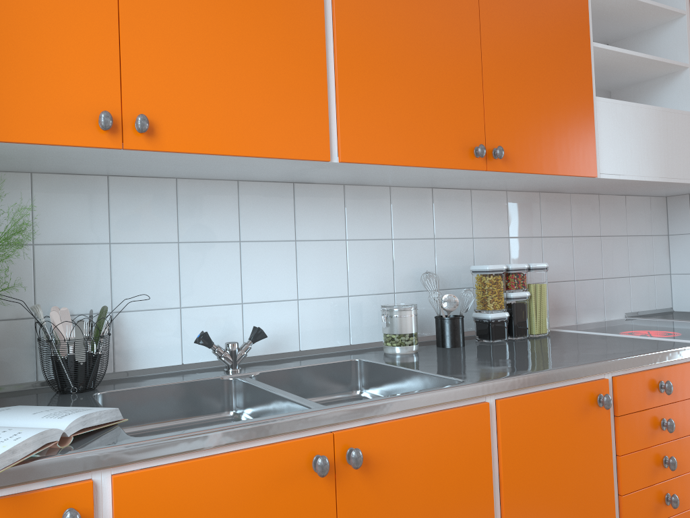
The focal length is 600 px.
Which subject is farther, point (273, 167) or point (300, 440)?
point (273, 167)

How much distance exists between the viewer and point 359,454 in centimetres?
116

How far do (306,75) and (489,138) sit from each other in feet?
2.08

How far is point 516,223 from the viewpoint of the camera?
237 centimetres

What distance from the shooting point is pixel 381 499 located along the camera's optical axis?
3.97ft

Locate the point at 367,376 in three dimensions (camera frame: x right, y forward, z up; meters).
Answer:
(0.12, 1.74, -0.36)

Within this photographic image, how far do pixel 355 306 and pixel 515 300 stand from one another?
0.56 m

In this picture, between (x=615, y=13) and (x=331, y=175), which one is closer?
(x=331, y=175)

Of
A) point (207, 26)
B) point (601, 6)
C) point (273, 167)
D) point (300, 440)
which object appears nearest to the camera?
point (300, 440)

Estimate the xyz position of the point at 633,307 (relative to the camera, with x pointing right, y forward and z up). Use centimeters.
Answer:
(139, 271, -25)

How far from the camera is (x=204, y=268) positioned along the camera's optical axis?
1.74 meters

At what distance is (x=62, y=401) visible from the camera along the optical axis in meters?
1.33

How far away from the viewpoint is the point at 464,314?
222 centimetres

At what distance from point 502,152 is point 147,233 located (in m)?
1.07

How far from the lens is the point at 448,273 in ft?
7.18

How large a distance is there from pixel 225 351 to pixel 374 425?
57 cm

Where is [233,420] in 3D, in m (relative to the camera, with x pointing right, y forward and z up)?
(-0.24, 1.55, -0.43)

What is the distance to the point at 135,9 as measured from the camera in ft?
4.33

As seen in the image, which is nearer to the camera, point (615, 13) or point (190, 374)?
point (190, 374)

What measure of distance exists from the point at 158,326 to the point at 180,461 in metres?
0.70

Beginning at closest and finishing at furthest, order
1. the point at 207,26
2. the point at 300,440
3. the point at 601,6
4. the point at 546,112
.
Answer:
the point at 300,440 → the point at 207,26 → the point at 546,112 → the point at 601,6

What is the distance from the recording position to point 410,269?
210 cm

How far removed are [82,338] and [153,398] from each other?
0.24 m
